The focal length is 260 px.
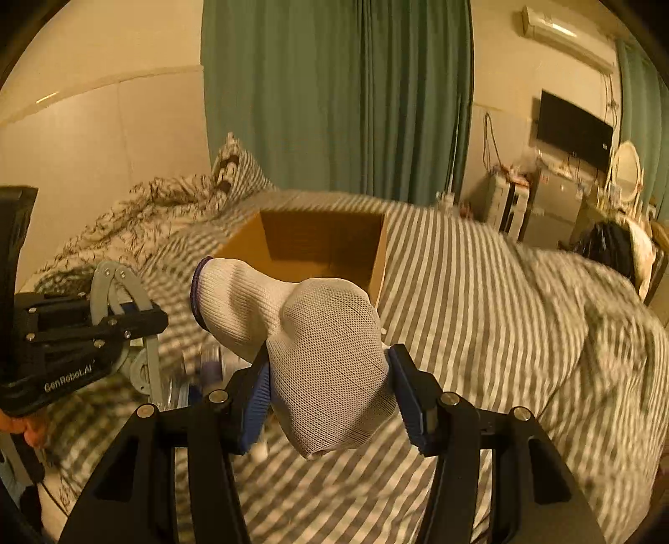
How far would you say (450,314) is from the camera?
357 mm

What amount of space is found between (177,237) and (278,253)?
0.259 meters

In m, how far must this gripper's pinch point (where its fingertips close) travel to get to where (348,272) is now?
0.329

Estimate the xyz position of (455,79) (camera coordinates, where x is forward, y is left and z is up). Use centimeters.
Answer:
(145.0, -98.7, 164.2)

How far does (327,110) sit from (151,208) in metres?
1.339

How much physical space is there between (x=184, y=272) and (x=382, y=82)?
2.236 metres

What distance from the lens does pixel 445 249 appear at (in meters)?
0.489

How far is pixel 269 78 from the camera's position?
3.073 feet

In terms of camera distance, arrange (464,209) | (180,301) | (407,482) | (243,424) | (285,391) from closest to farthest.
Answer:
(243,424) → (285,391) → (407,482) → (180,301) → (464,209)

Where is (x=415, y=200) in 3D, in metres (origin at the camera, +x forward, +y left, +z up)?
(2.176, -0.737, 0.726)

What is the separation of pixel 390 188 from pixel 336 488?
238.3 cm

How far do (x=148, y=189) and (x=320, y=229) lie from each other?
0.559m

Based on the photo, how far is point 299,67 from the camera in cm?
106.0

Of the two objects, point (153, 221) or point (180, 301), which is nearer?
point (180, 301)

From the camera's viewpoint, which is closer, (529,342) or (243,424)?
(243,424)

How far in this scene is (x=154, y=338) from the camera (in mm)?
161

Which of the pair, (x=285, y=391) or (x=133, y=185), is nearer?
(x=285, y=391)

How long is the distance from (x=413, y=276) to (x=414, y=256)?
5.8 cm

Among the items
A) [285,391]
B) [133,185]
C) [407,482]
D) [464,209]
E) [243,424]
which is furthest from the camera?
[464,209]

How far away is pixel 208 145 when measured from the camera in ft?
2.594

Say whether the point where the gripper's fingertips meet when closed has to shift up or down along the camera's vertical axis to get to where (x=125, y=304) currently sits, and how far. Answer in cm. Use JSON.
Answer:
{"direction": "up", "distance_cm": 1.9}

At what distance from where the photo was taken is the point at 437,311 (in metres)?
0.363

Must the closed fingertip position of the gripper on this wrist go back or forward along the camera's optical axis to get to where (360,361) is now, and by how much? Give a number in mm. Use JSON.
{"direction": "back", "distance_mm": 29}

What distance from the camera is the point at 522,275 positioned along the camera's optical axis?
0.433 meters

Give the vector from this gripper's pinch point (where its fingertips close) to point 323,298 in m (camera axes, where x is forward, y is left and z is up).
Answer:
(-0.017, 0.006, 0.029)

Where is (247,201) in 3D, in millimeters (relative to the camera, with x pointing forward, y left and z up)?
(742, 268, 245)

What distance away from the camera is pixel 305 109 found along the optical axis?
4.118ft
